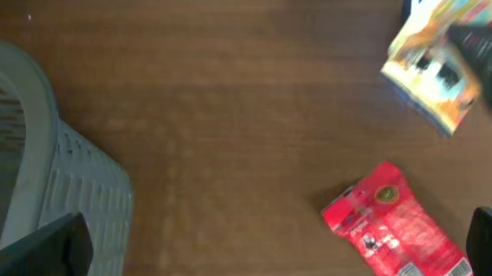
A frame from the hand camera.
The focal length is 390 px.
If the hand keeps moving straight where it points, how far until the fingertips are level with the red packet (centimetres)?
The red packet: 27.5 cm.
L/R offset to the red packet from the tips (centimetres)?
Just about 11.3 cm to the right.
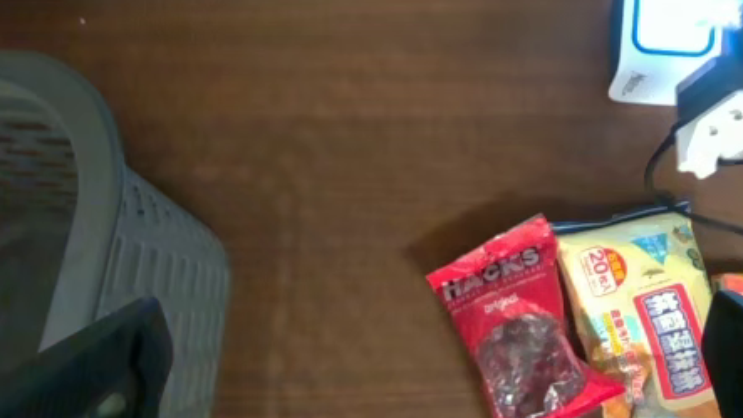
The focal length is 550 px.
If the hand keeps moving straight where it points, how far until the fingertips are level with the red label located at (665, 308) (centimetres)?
The red label located at (665, 308): 27.0 cm.
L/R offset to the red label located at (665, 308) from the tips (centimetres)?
Just about 18.6 cm to the right.
